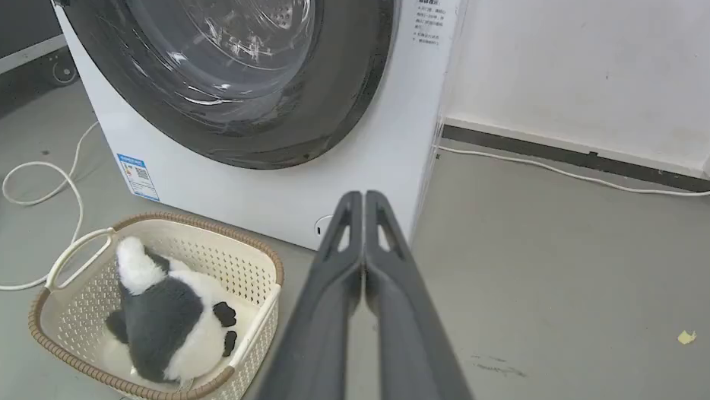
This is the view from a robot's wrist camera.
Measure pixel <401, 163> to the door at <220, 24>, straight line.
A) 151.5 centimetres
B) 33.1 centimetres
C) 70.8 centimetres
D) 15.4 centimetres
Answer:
B) 33.1 centimetres
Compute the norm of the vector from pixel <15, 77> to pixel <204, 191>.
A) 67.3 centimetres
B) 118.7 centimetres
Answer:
B) 118.7 centimetres
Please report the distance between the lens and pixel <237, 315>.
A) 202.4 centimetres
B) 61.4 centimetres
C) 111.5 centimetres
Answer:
B) 61.4 centimetres
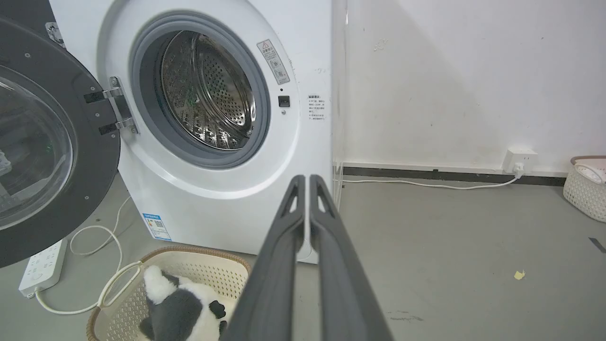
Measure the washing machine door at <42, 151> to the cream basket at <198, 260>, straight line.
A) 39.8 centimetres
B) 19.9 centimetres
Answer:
A) 39.8 centimetres
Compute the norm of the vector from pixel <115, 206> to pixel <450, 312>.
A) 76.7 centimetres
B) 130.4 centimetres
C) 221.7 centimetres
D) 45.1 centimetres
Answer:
B) 130.4 centimetres
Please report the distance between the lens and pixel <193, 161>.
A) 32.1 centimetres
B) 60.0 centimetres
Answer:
B) 60.0 centimetres
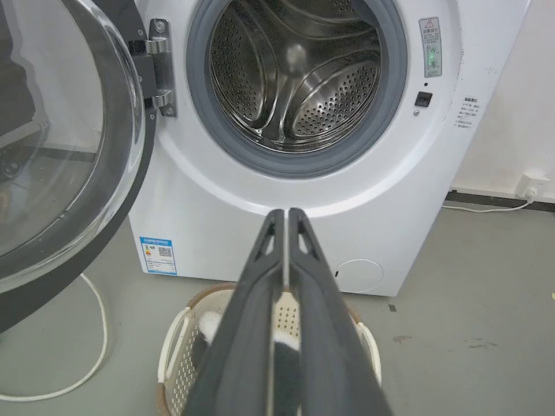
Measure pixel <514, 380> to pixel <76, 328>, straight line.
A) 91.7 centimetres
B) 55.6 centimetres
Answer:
A) 91.7 centimetres
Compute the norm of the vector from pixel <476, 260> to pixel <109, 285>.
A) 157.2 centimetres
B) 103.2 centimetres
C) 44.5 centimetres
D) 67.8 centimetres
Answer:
B) 103.2 centimetres
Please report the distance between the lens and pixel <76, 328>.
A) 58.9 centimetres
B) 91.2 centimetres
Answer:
A) 58.9 centimetres
